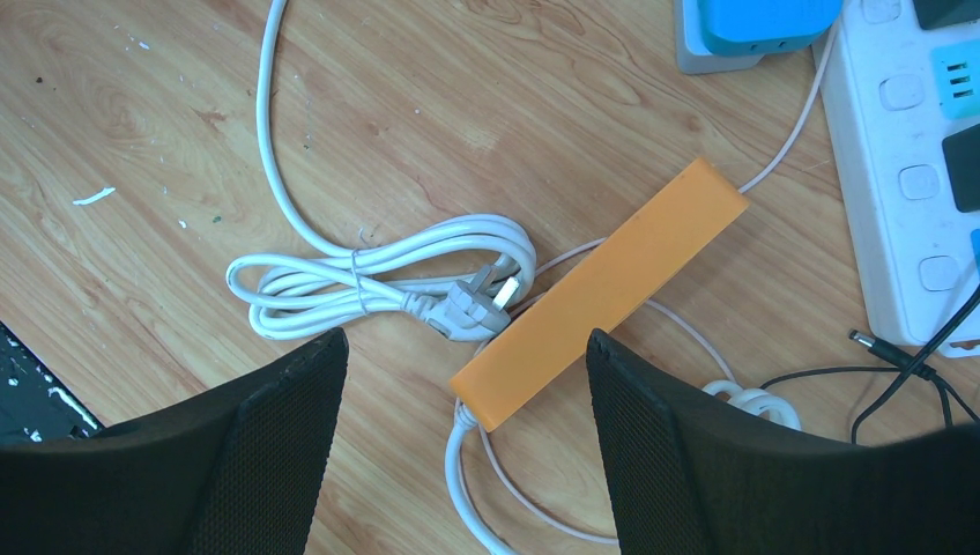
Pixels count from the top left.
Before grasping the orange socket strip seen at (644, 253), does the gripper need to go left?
No
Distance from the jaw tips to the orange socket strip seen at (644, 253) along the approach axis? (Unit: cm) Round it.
The along-axis distance from the fingertips to the orange socket strip seen at (644, 253) works out to 7 centimetres.
